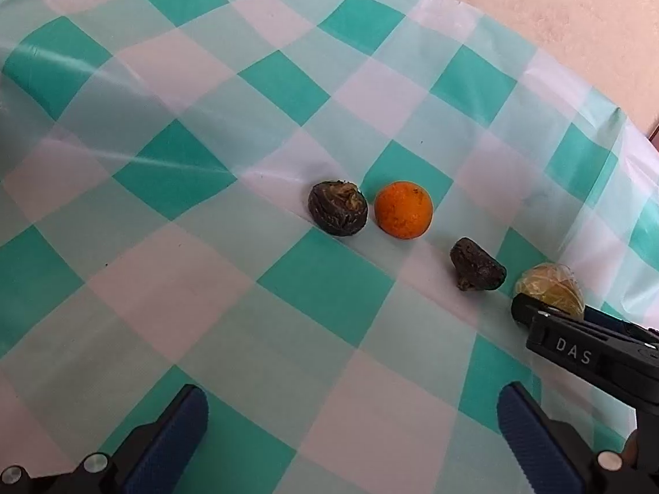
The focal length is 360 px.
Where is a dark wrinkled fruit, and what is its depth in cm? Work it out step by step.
Pixel: (477, 270)
Endpoints: (458, 288), (487, 253)
Apparent size = sqrt((487 - 458)^2 + (288 - 253)^2) = 45 px
Actual size: about 2.9 cm
Depth = focal length * actual size / apparent size = 360 * 2.9 / 45 = 23.2 cm
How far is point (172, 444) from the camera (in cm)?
8.2
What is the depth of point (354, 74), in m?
0.250
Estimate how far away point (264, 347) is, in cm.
14.4
